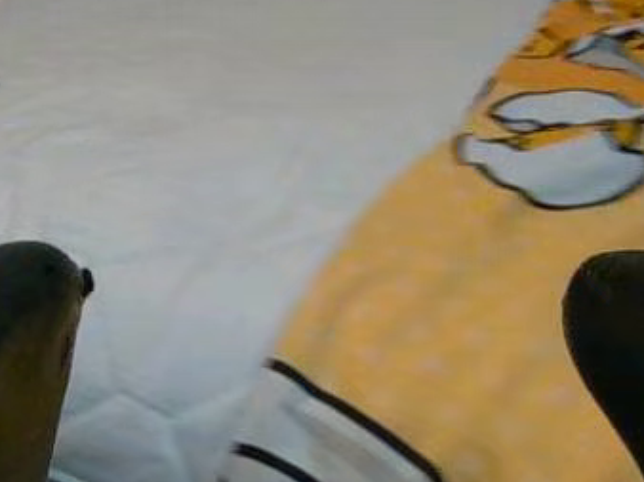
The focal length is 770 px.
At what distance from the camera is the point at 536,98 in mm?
647

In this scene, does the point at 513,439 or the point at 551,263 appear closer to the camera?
the point at 513,439

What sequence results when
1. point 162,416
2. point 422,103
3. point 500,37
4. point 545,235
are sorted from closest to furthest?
point 162,416, point 545,235, point 422,103, point 500,37

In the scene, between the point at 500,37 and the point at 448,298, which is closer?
the point at 448,298

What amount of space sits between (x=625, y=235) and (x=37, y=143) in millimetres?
438

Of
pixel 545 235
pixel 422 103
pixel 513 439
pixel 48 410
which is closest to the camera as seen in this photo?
pixel 48 410

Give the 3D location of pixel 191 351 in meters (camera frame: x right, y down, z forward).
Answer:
(-0.070, 0.059, 0.410)

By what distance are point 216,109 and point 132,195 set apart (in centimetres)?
16.6

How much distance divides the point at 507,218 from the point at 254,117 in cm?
26.7

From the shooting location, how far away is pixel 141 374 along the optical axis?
40.3 cm

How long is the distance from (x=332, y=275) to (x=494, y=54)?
1.488 feet

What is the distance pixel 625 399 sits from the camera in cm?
9.5

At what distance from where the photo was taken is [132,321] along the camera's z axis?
42.6 cm

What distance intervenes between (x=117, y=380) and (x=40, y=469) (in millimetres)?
330

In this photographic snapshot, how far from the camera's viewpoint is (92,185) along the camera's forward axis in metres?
0.55

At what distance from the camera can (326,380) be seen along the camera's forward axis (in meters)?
0.38

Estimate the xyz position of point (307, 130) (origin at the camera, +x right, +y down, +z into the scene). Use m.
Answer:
(-0.013, -0.089, 0.626)

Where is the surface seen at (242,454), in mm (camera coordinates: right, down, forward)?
(-39, 102, 372)

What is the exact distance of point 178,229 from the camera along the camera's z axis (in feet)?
1.62

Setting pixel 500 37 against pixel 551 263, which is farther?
pixel 500 37

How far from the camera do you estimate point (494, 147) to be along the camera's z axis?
0.55 metres

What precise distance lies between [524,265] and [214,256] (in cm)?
17.9

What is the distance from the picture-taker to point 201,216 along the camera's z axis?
50.6 cm
